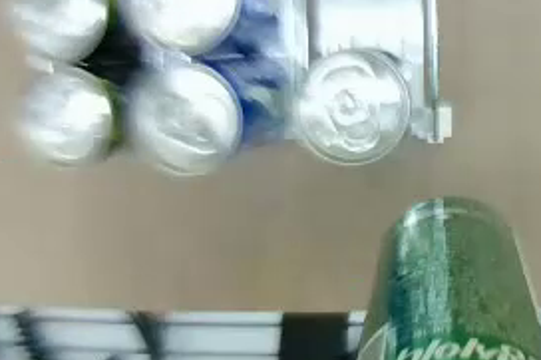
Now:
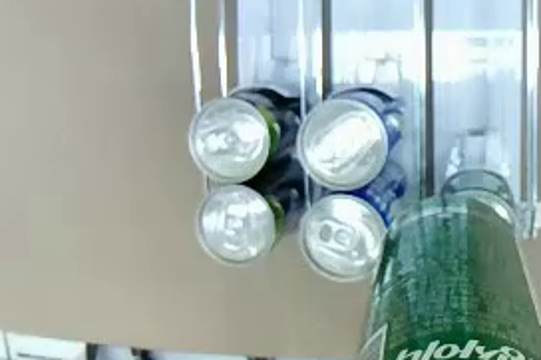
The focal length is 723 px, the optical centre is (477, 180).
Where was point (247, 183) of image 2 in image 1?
[80, 64]
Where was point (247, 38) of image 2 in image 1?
out of view
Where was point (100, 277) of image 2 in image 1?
out of view
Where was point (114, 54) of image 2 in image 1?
out of view
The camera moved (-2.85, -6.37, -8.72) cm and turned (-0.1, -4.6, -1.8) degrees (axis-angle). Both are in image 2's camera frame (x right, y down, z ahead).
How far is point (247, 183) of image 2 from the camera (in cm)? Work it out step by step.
Match in image 1: (80, 64)
Lens distortion: too large to triangulate
Estimated depth: about 42.8 cm
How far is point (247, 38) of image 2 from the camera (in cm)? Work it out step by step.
Match in image 1: out of view, so can't triangulate
Estimated depth: about 51.9 cm
